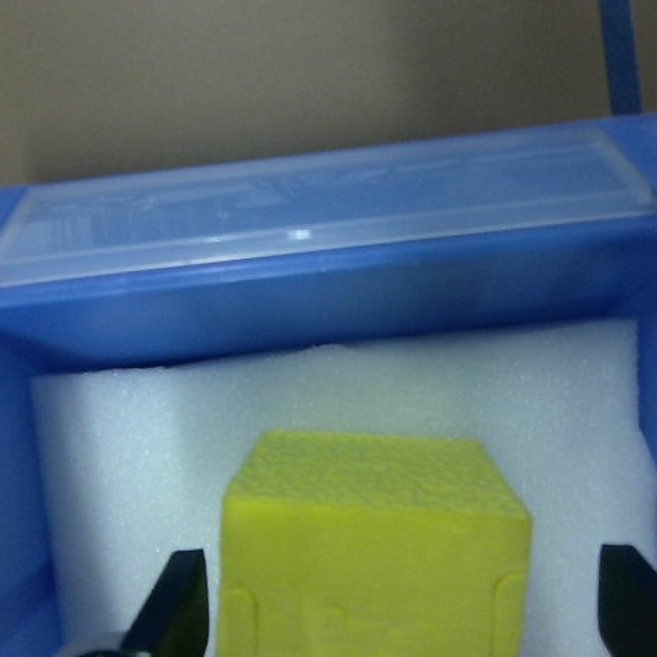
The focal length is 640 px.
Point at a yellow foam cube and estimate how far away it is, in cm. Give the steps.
Location: (376, 549)
Endpoints: (221, 547), (529, 547)
Span in the image = 529 - 221 = 308 px
Real span ≈ 6.1 cm
Depth = focal length × real span / span in the image = 640 × 6.1 / 308 = 12.7 cm
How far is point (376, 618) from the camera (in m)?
0.127
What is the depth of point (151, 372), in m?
0.187
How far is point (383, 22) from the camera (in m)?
0.212
